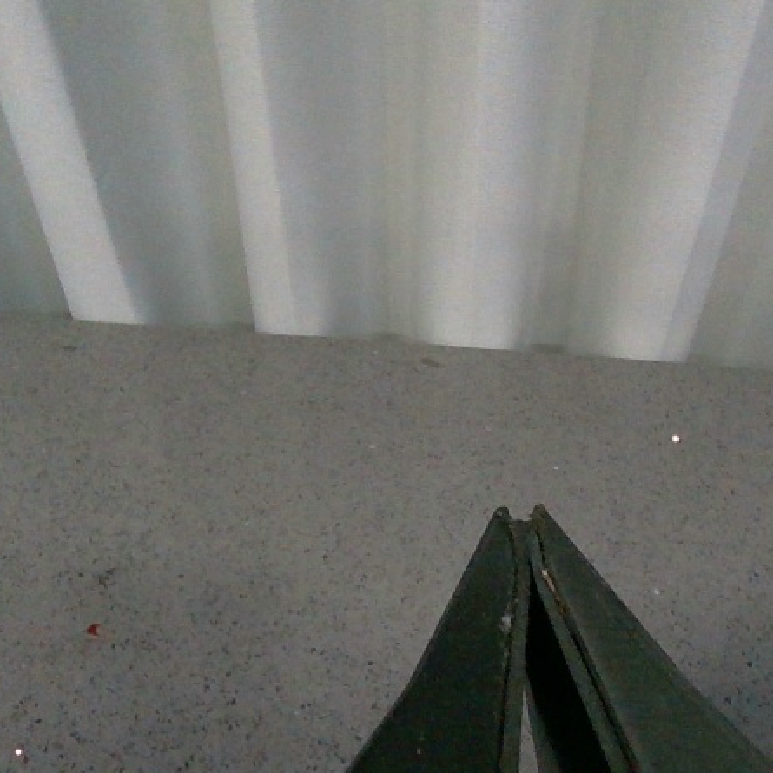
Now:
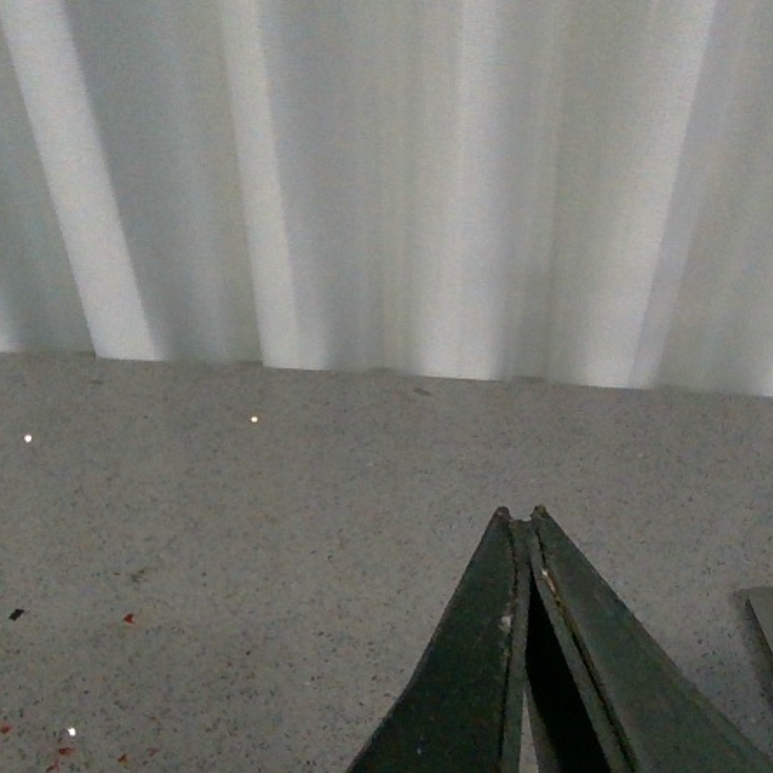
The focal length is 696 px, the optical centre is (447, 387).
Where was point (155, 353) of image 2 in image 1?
[136, 315]
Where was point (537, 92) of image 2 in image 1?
[570, 19]
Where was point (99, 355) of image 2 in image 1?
[75, 317]
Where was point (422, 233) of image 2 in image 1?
[434, 184]
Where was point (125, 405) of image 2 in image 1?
[101, 375]
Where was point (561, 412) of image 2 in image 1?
[586, 388]
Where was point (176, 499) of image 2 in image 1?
[153, 485]
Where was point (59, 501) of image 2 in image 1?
[21, 486]
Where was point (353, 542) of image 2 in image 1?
[352, 539]
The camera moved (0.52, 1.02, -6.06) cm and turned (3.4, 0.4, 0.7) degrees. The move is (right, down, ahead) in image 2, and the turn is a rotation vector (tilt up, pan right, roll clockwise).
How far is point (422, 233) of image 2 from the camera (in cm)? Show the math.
Match in image 1: (434, 184)
Lens distortion: small
Without the rotation = (434, 184) rotated by (-3.4, -0.4, -0.7) degrees = (427, 228)
Disparity in x = 427 - 422 = 5 px, too small to triangulate
Depth ≈ 56.7 cm
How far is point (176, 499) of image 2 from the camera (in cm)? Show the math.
Match in image 1: (153, 485)
Lens distortion: small
Without the rotation = (153, 485) rotated by (-3.4, -0.4, -0.7) degrees = (146, 532)
Disparity in y = 532 - 499 = 33 px
Pixels from centre = 532 - 387 = 145 px
Depth = (focal length · move down - pixels from centre · move ahead) / disparity = (696 · 1.02 - 145 · (-6.06)) / 33 = (709.92 - (-878.7)) / 33 = 1588.62 / 33 = 48.1 cm
